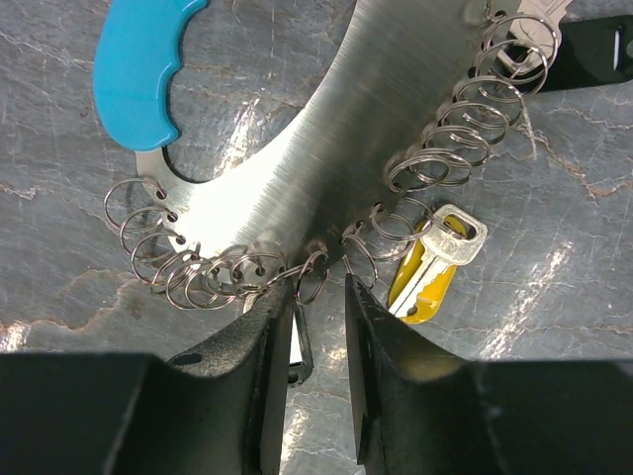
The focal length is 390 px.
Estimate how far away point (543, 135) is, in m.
0.14
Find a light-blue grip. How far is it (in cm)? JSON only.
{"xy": [136, 59], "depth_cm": 13.6}
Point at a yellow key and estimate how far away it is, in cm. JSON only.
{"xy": [431, 297], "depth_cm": 16.2}
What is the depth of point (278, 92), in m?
0.14
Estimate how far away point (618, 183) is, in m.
0.15
